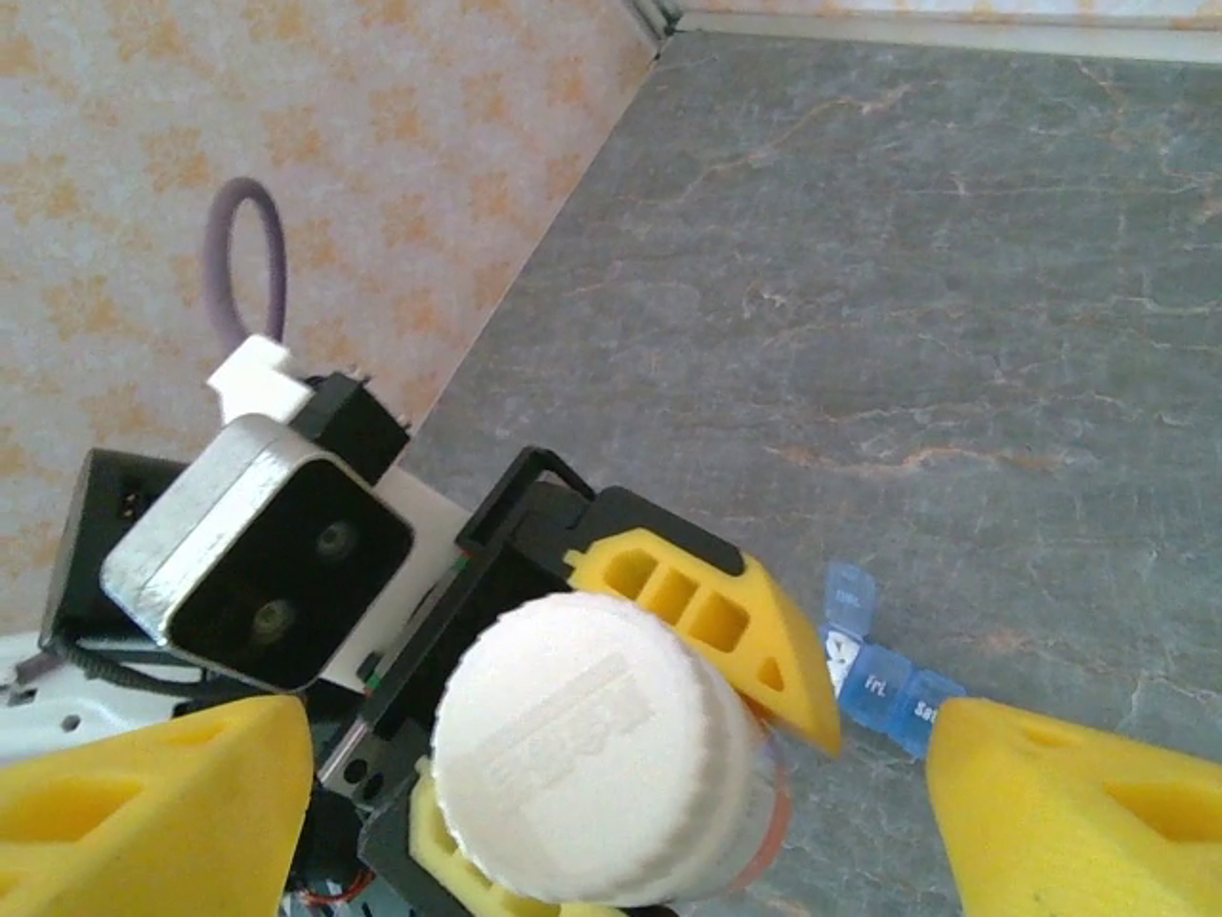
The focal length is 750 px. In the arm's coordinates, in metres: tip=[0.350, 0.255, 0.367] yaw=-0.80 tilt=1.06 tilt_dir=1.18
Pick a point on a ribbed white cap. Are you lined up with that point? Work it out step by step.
Ribbed white cap: at (594, 747)
Spot straight below the gripper: (663, 740)
Error right in the image ≈ -0.009 m
Error up in the image ≈ -0.001 m
Image right, in the arm's axes = (cos(yaw), sin(yaw)) = (cos(-0.80), sin(-0.80)) = (0.697, -0.717)
Image up, in the arm's axes = (-sin(yaw), cos(yaw)) = (0.717, 0.697)
Move = error right × image right + error up × image up = -0.009 × (0.697, -0.717) + (-0.001) × (0.717, 0.697) = (-0.007, 0.006) m
Target = tip + move = (0.350, 0.255) + (-0.007, 0.006) = (0.343, 0.261) m
Distance to move = √((-0.007)² + 0.006²) = 0.009 m
Lined up (within 0.02 m)? 0.009 < 0.02, so yes
